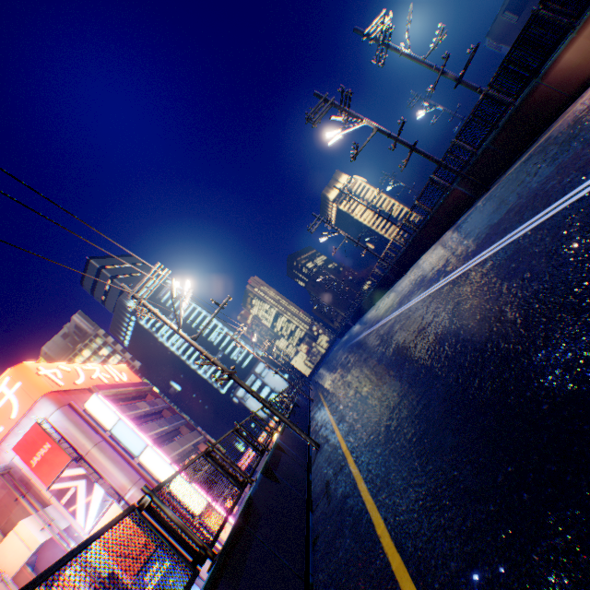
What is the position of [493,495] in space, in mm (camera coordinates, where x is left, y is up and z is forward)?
(-1623, -1638, 2410)

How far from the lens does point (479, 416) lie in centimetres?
325

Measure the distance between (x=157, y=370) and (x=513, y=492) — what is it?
86250 millimetres

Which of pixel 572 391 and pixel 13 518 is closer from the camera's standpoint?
pixel 572 391

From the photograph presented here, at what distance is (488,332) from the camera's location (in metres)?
4.38

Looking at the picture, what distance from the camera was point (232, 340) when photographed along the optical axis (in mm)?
78500

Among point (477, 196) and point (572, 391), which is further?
point (477, 196)

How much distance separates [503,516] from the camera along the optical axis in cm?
221

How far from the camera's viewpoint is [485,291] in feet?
18.2

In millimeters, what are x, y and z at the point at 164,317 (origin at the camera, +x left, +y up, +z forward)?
(5120, -886, 11578)

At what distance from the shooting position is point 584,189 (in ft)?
15.1

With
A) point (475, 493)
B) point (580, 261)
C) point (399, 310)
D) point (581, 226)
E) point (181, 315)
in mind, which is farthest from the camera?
point (399, 310)

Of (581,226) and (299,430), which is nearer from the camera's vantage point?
(581,226)

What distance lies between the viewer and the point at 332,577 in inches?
151

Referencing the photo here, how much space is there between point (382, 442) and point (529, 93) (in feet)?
40.5

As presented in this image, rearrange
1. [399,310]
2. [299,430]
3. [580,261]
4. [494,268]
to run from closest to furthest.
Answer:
[580,261] → [494,268] → [299,430] → [399,310]

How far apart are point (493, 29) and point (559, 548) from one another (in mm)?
44651

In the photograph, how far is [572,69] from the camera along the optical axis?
888 cm

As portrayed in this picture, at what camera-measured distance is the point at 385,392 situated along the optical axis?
7.19 m

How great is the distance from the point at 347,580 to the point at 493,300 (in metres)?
4.52

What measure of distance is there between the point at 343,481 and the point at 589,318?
4.95 meters

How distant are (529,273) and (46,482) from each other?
104 ft

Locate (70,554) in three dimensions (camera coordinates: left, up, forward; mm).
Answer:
(2097, -2424, 2756)
